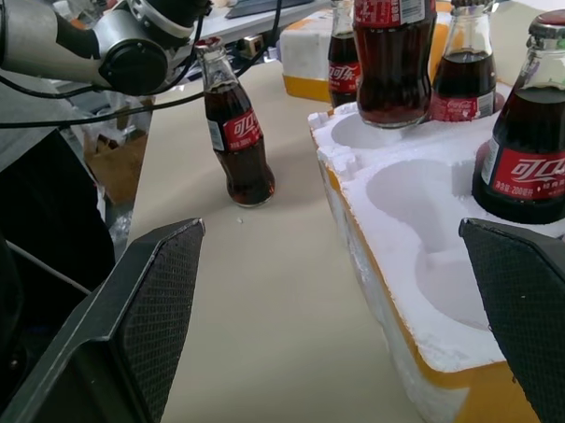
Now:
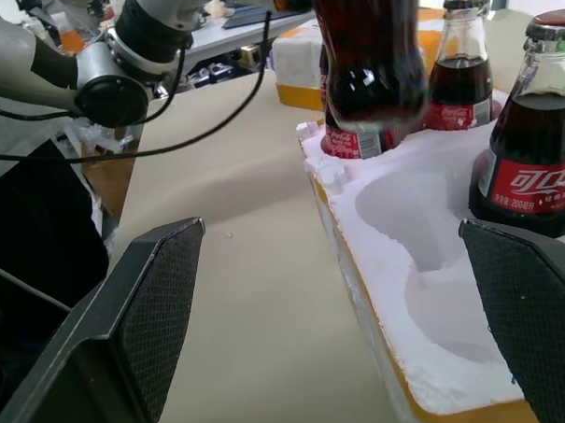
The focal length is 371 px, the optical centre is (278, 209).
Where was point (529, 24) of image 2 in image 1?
[532, 23]
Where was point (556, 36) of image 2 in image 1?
[556, 35]
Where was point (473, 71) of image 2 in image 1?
[478, 65]
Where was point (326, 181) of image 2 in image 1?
[338, 168]
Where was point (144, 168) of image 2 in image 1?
[154, 157]
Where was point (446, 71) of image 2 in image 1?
[453, 65]
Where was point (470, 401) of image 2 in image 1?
[473, 360]
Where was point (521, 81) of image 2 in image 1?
[523, 76]
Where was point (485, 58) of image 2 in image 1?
[489, 53]
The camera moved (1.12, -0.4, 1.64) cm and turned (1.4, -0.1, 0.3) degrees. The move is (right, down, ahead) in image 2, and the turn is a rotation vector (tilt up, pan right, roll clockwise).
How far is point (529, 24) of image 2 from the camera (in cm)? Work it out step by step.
Same point in image 1: (532, 23)
Lens distortion: small
Without the rotation = (532, 23) rotated by (-1.4, 0.1, -0.3) degrees = (529, 33)
Parallax in y = 33 − 24 = 9 px, too small to triangulate
Depth ≈ 17.9 cm
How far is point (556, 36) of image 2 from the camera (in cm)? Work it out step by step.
Same point in image 1: (556, 35)
Lens distortion: small
Without the rotation = (556, 35) rotated by (-1.4, 0.1, -0.3) degrees = (553, 44)
Parallax in y = 44 − 36 = 8 px, too small to triangulate
Depth ≈ 17.1 cm
